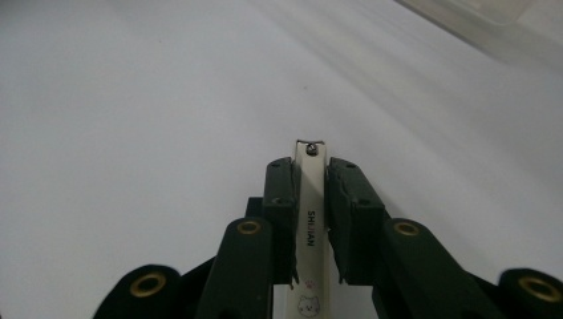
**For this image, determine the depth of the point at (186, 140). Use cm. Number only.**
15.0

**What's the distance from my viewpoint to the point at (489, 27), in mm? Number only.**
160

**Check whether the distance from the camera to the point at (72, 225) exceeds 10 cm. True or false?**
true

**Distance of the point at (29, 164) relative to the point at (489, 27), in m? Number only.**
0.262

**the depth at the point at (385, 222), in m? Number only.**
0.070

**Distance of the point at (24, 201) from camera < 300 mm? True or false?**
true

